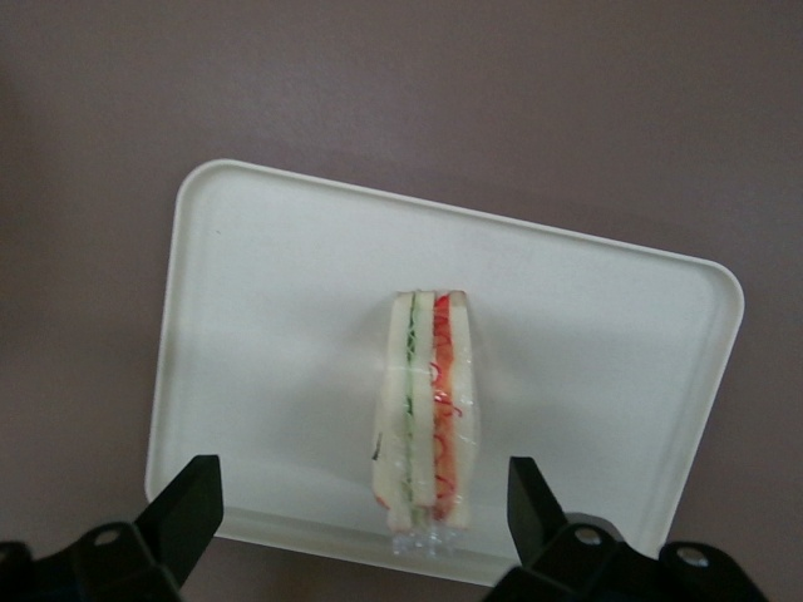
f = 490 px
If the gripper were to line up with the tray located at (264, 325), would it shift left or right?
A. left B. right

A

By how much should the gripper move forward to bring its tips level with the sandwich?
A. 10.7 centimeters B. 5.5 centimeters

A

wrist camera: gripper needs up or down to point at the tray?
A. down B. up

B

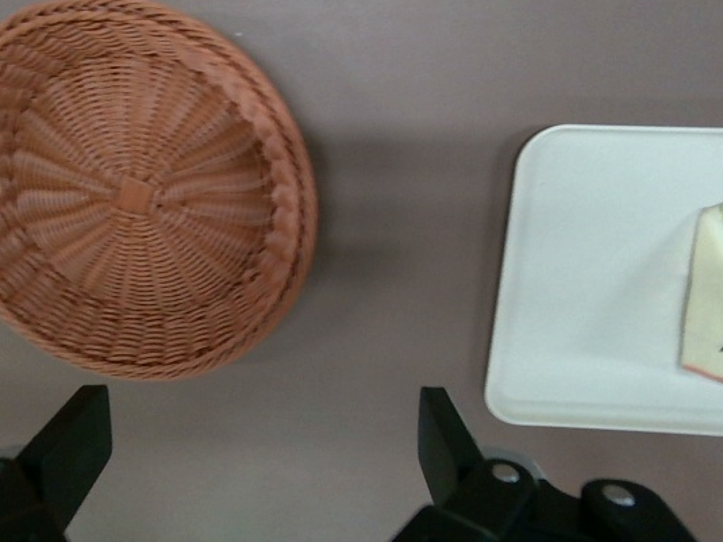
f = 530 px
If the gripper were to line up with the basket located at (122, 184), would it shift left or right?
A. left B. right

A

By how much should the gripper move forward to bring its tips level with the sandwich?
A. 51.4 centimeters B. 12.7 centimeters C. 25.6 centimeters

C

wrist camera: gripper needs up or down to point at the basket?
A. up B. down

A

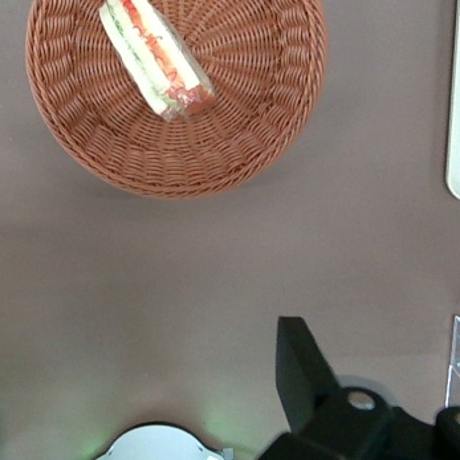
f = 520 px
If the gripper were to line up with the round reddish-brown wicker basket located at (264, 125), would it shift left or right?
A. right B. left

A

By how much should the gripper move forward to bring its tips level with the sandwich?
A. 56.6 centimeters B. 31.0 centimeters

B

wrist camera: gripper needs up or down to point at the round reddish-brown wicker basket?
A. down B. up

B

